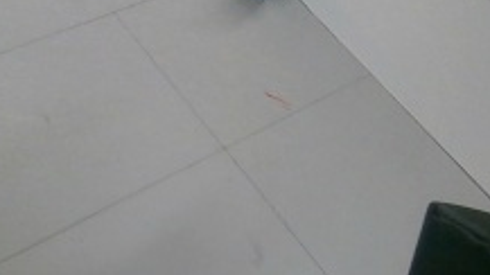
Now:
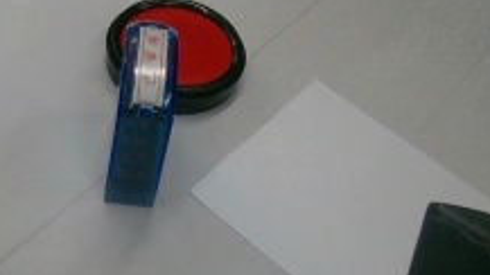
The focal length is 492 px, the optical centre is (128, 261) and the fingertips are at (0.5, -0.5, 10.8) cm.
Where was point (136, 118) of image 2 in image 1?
out of view
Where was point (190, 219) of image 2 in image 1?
[293, 12]
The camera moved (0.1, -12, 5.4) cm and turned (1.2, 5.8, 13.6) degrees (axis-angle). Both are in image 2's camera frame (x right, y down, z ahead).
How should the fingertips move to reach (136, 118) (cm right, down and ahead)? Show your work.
Match in image 1: out of view, so can't triangulate
Depth ~ 16.6 cm
Right of the camera = (x - centre x) * depth / focal length = (136 - 128) * 16.6 / 492 = 0.3 cm
Down from the camera = (y - centre y) * depth / focal length = (118 - 261) * 16.6 / 492 = -4.8 cm
From the fingertips = (right, down, depth) - fingertips = (0.3, -4.8, 16.6) - (0.5, -0.5, 10.8) = (-0.2, -4.3, 5.8) cm
Between the fingers? no
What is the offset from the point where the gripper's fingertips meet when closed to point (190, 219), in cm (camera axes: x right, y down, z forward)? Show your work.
Match in image 1: (293, 12)
Lens distortion: small
Corrected for the turn = (293, 12) rotated by (-1.2, -5.8, -13.6) degrees = (179, 5)
Shift in y = 5 - 219 = -214 px
Pixels from centre = 5 - 261 = -256 px
Depth = (focal length * move down - pixels from centre * move ahead) / shift = (492 * (-12) - (-256) * 5.4) / (-214) = (-5904 - (-1382.4)) / (-214) = -4521.6 / (-214) = 21.1 cm
Right of the camera = (x - centre x) * depth / focal length = (190 - 128) * 21.1 / 492 = 2.7 cm
Down from the camera = (y - centre y) * depth / focal length = (219 - 261) * 21.1 / 492 = -1.8 cm
From the fingertips = (right, down, depth) - fingertips = (2.7, -1.8, 21.1) - (0.5, -0.5, 10.8) = (2.2, -1.3, 10.3) cm
Between the fingers? no
